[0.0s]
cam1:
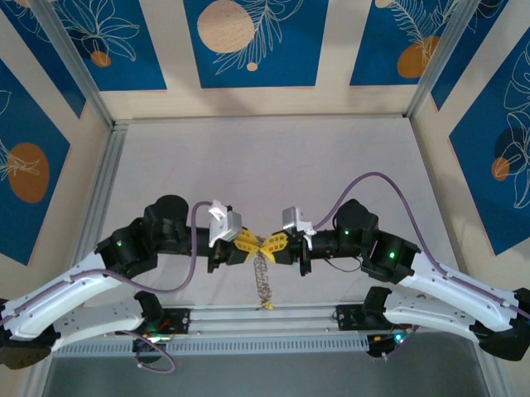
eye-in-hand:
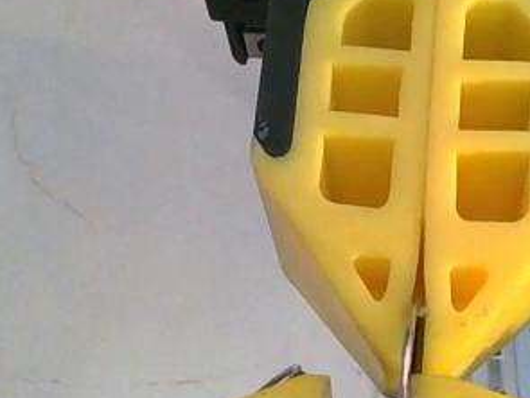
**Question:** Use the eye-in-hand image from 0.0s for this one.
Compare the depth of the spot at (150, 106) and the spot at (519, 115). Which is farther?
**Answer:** spot at (150, 106)

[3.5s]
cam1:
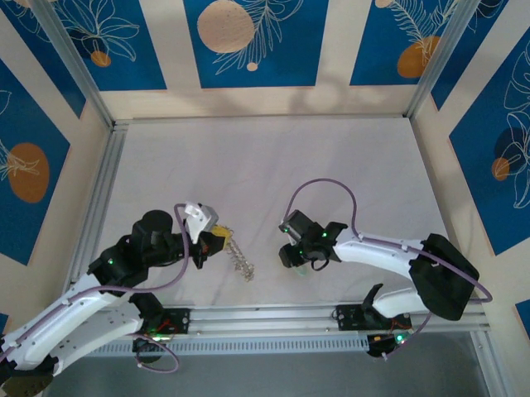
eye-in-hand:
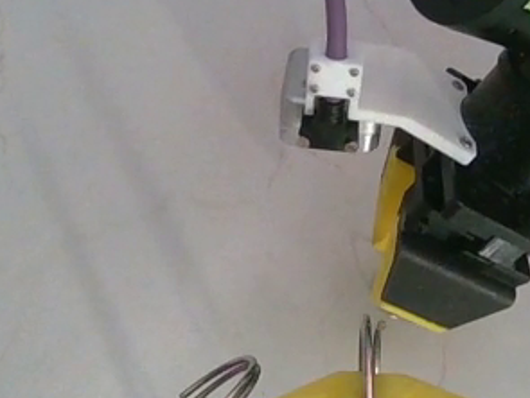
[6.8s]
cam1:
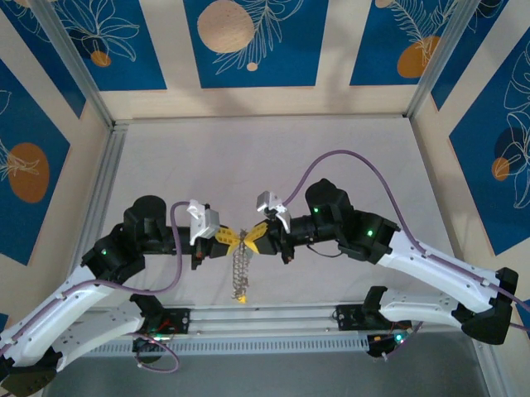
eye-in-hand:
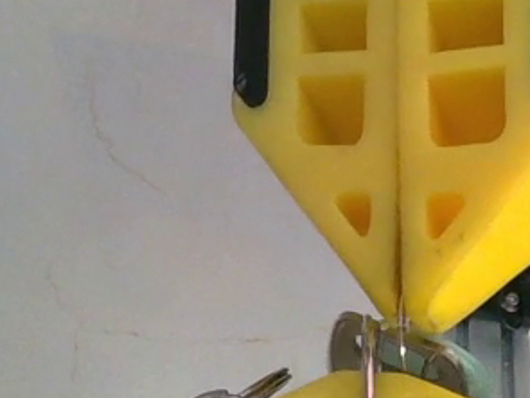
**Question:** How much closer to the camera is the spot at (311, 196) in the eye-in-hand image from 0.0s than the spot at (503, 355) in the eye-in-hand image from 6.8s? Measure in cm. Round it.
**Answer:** 35

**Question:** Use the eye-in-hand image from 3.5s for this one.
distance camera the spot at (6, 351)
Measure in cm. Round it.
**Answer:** 34

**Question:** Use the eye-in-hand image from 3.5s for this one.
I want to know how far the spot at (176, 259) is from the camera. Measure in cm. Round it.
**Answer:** 38

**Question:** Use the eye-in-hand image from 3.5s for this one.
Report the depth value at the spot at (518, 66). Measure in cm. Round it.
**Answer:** 26

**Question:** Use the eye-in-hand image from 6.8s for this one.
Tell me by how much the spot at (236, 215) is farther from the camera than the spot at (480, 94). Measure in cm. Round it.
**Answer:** 44

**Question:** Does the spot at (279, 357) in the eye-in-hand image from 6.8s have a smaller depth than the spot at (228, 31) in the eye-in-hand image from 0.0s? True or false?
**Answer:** false

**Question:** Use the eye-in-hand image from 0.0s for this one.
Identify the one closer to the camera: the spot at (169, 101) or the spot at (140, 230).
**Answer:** spot at (140, 230)

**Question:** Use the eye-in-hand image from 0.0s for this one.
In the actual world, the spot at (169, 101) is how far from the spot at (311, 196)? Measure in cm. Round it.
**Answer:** 53

